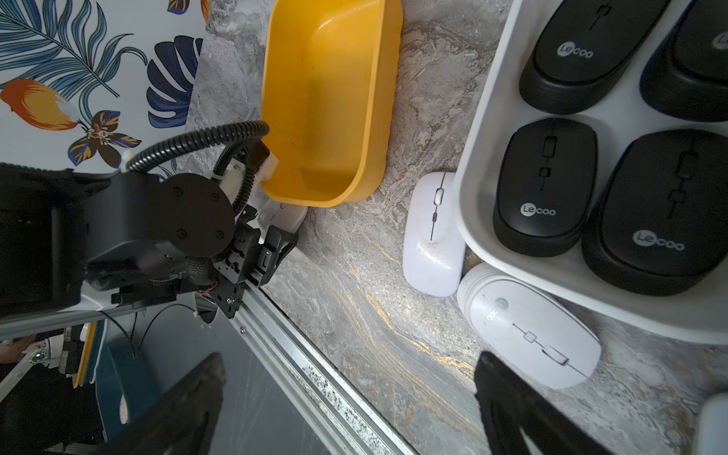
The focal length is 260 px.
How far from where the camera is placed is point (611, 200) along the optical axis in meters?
0.165

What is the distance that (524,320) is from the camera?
192mm

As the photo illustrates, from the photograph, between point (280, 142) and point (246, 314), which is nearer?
point (280, 142)

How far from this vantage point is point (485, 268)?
215 millimetres

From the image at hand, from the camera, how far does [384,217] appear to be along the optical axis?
288 millimetres

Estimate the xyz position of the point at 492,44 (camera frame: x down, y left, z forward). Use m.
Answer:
(-0.152, -0.129, 0.233)

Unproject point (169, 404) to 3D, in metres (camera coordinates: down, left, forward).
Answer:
(0.047, 0.050, 0.069)

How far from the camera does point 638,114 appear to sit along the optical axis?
175mm

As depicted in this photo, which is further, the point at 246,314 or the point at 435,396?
the point at 246,314

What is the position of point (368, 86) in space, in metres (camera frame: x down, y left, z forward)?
(-0.151, -0.019, 0.303)

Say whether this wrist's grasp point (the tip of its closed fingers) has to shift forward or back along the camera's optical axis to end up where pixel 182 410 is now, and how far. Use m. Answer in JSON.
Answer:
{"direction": "back", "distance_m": 0.025}

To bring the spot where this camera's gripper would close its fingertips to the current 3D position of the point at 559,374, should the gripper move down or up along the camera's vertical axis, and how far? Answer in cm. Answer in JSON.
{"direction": "down", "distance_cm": 5.4}

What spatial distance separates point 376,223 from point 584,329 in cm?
19.2

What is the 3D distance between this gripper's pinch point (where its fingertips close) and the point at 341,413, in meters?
0.274

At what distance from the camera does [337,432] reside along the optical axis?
12.29 inches

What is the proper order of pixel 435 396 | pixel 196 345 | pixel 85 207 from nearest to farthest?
pixel 85 207
pixel 435 396
pixel 196 345

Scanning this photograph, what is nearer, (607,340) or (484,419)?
(484,419)

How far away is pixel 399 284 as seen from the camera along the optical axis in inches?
10.91

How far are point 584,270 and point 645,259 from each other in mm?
34

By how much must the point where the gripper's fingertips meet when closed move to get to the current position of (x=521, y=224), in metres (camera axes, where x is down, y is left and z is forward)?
(-0.049, -0.125, 0.094)

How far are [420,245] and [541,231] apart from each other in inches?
3.74

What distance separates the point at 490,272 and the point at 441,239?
0.046 m

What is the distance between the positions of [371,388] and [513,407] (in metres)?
0.256

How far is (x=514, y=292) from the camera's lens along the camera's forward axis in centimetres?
19.7

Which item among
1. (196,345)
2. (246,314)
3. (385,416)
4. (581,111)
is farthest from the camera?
(196,345)

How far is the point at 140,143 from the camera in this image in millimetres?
575

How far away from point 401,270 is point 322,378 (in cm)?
17.5
